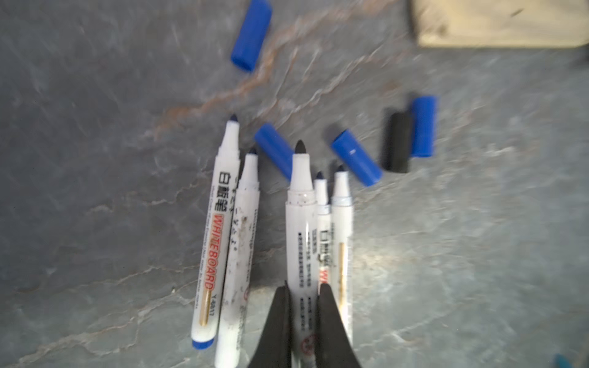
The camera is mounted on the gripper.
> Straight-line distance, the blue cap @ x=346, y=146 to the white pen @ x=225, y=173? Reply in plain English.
The Euclidean distance from the blue cap @ x=346, y=146 to the white pen @ x=225, y=173 measures 71 mm.
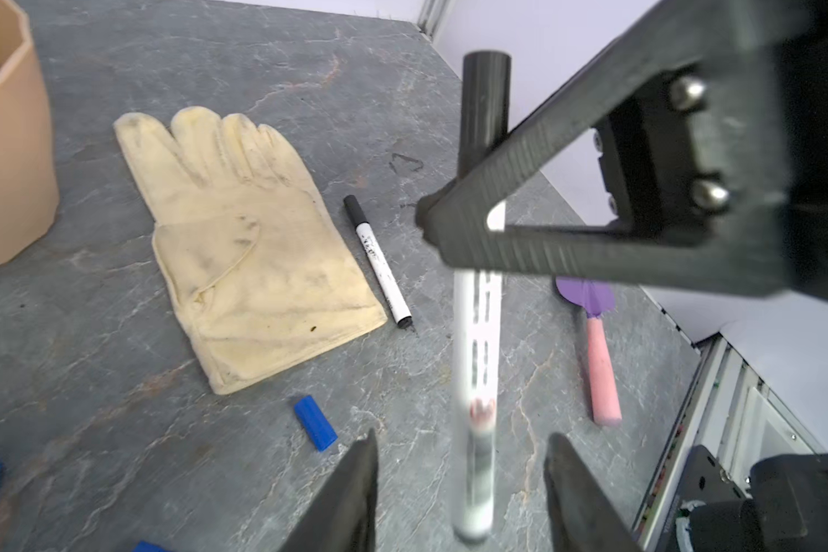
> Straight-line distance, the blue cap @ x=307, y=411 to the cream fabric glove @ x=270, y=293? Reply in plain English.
The Euclidean distance from the blue cap @ x=307, y=411 to the cream fabric glove @ x=270, y=293 measures 90 mm.
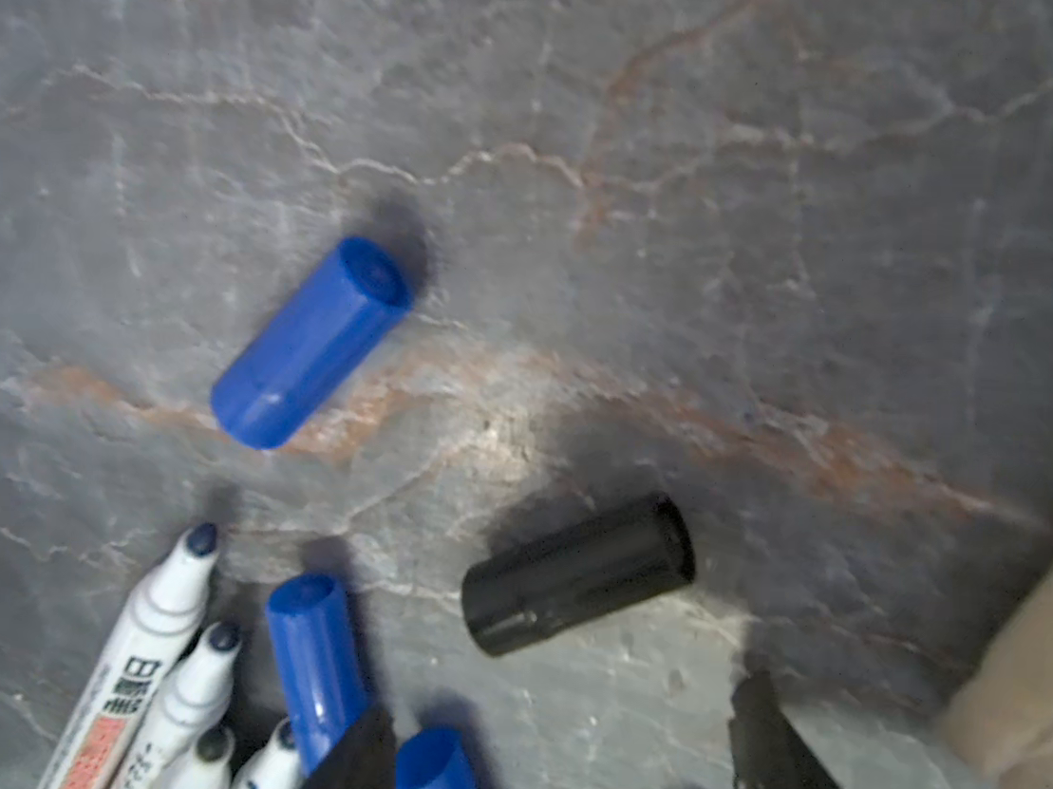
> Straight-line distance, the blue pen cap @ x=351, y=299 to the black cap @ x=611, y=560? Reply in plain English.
The Euclidean distance from the blue pen cap @ x=351, y=299 to the black cap @ x=611, y=560 measures 49 mm.
